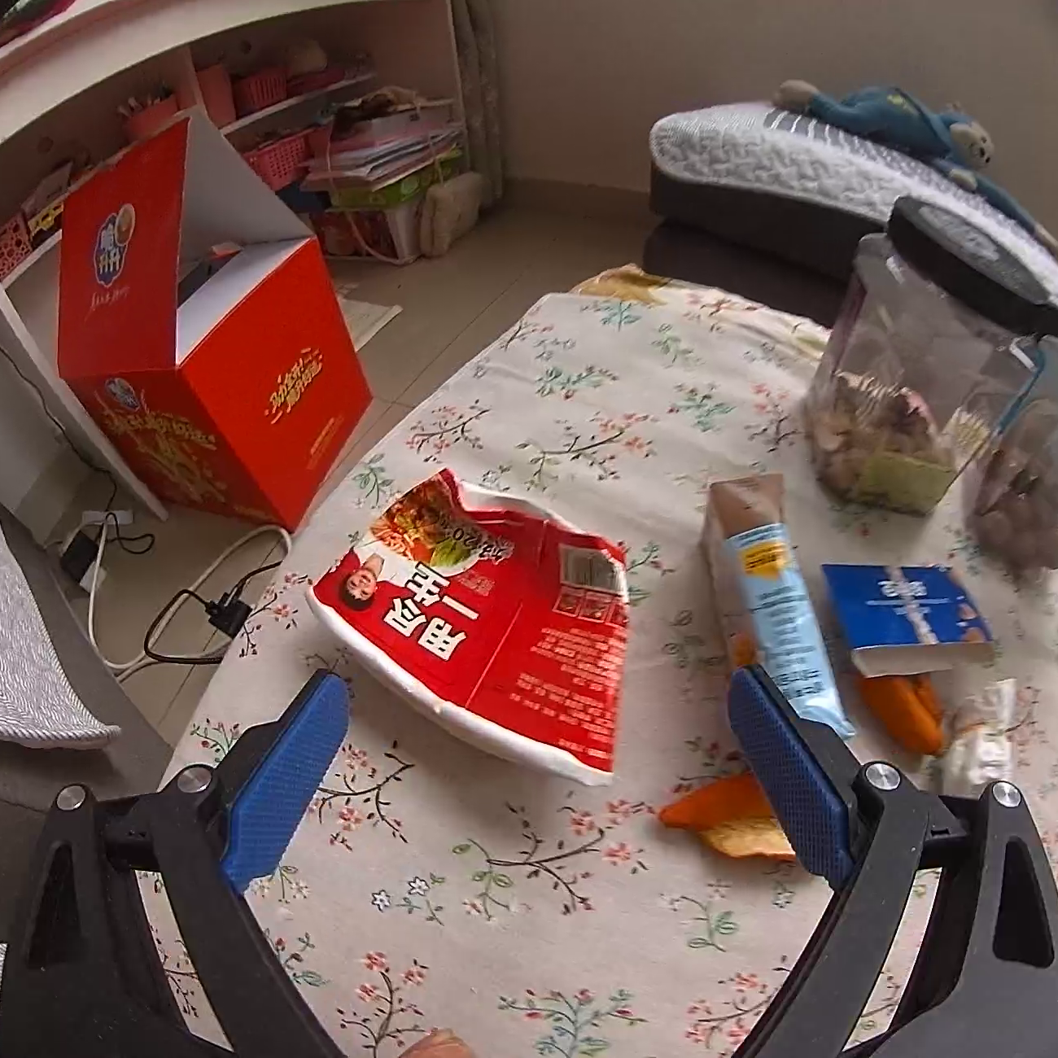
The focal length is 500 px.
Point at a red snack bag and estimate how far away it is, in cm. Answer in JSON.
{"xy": [490, 627], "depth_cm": 19.6}
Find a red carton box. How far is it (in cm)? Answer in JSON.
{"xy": [215, 366], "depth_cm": 39.9}
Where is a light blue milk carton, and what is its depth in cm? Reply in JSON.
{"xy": [771, 601], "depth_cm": 17.1}
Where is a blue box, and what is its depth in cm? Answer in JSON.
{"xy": [902, 618], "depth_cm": 18.5}
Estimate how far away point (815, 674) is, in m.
0.16
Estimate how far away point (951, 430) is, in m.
0.19
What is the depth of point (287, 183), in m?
0.76
